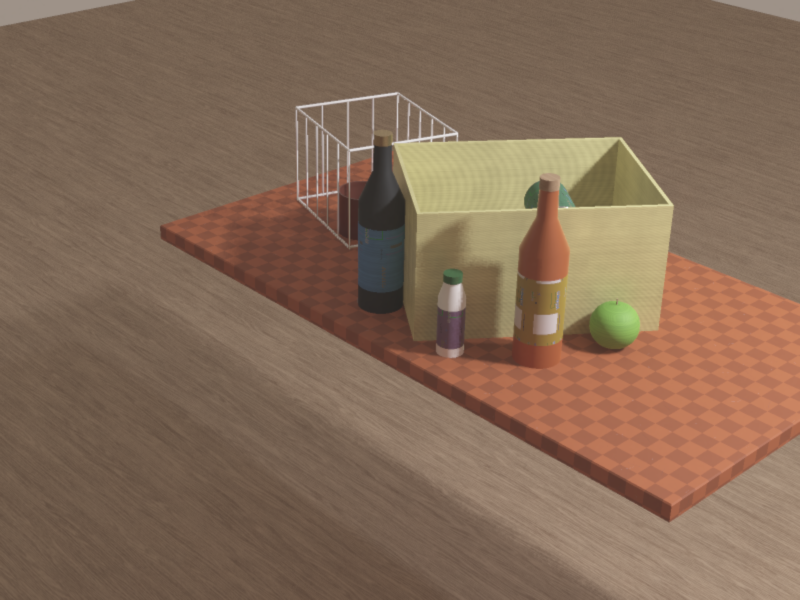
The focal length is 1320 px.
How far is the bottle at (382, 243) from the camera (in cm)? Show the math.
Actual span ~ 30.7 cm
Edges: (382, 130), (382, 313)
Span in the image = 313 - 130 = 183 px
Distance = focal length * actual span / span in the image = 1320 * 30.7 / 183 = 221.4 cm
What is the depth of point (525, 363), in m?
2.03
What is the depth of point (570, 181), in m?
2.33
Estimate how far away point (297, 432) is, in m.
3.26
